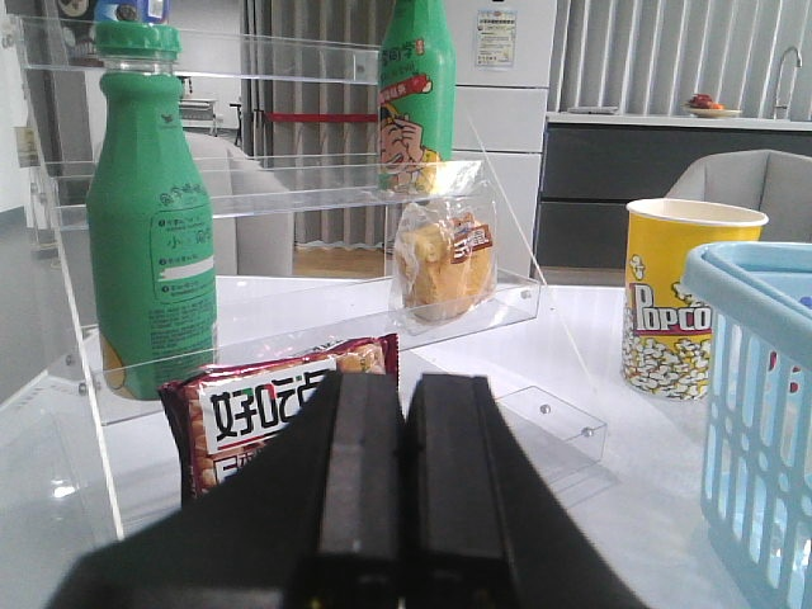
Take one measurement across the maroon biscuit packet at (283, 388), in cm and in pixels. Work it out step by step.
Actual span: about 14.3 cm
Opposite edges: (175, 442), (393, 334)
Span in pixels = sqrt((393 - 175)^2 + (442 - 334)^2) = 243 px
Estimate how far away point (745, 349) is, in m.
0.345
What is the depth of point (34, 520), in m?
0.407
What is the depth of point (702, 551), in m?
0.399
